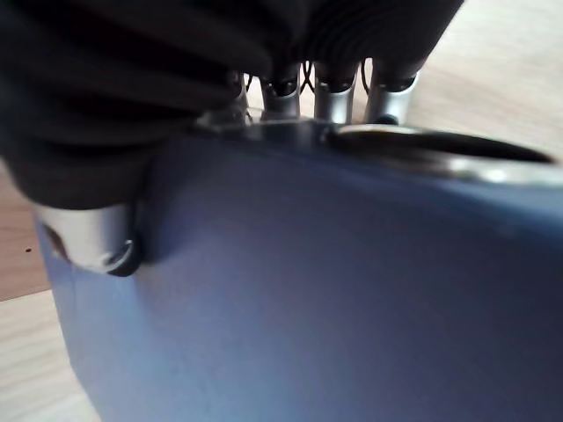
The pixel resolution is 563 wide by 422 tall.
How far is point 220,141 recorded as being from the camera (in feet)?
0.228

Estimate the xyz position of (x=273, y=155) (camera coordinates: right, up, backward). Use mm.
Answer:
(1, 15, -62)

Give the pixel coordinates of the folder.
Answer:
[308, 289]

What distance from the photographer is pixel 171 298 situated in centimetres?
9.6

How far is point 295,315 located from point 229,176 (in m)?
0.038

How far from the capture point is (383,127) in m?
0.071

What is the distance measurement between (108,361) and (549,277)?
0.169 m

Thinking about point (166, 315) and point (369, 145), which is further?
point (166, 315)

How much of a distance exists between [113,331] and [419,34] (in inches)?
6.34

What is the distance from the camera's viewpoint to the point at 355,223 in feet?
0.177

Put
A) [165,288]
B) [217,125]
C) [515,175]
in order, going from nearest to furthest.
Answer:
[515,175], [217,125], [165,288]

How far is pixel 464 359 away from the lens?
0.155 feet

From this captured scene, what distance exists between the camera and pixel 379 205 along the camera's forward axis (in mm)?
51

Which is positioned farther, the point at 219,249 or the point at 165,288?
the point at 165,288

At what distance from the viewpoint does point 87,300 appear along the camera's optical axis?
14.1cm

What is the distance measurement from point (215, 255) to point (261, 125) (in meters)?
0.038

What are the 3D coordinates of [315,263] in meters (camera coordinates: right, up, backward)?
(0.010, -0.008, -0.061)

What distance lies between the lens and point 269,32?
51 millimetres
